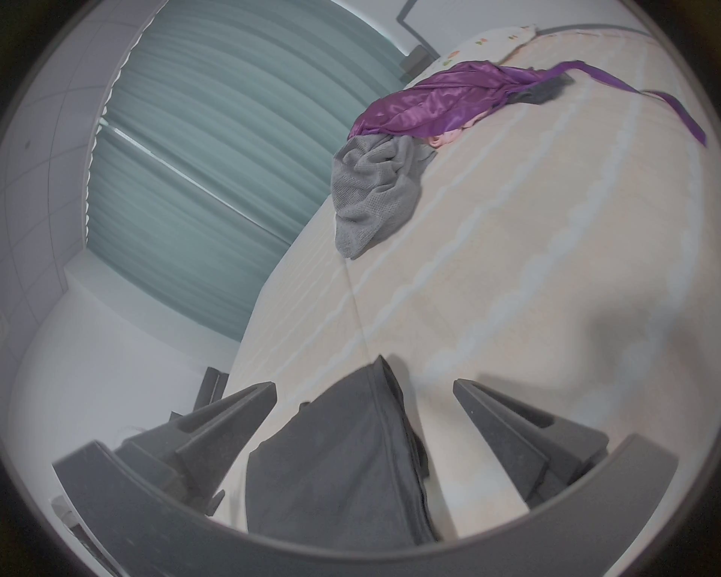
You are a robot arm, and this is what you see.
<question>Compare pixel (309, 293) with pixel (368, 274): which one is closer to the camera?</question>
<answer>pixel (368, 274)</answer>
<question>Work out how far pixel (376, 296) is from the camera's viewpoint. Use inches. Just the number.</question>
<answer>8.5</answer>
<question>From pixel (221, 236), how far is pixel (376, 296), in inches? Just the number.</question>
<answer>70.8</answer>
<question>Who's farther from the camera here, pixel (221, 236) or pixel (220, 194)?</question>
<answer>pixel (221, 236)</answer>
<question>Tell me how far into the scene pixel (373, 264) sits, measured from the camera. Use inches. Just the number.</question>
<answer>10.0</answer>
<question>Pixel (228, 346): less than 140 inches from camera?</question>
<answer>yes</answer>
